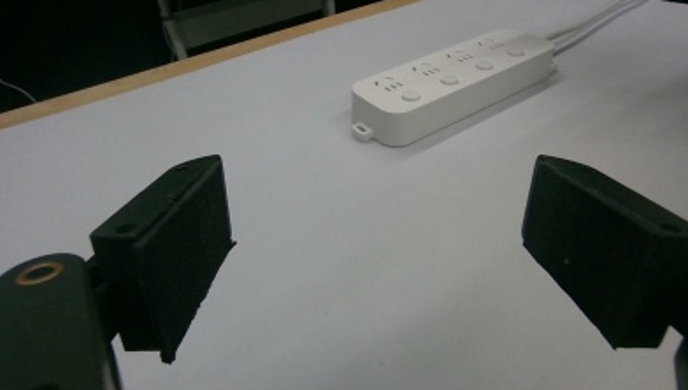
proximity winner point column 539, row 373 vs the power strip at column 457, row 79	point column 539, row 373
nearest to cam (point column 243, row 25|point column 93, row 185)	point column 93, row 185
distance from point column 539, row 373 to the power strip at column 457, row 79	23.2 centimetres
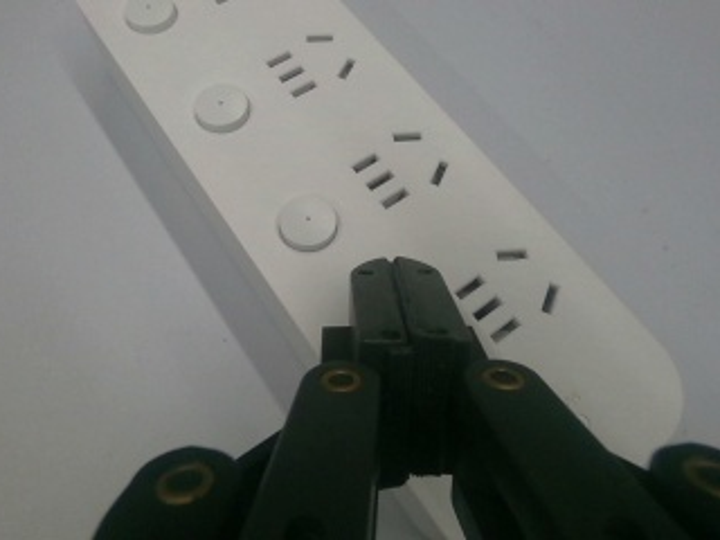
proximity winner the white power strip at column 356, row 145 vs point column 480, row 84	the white power strip at column 356, row 145
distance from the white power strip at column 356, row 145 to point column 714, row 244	12.4 centimetres
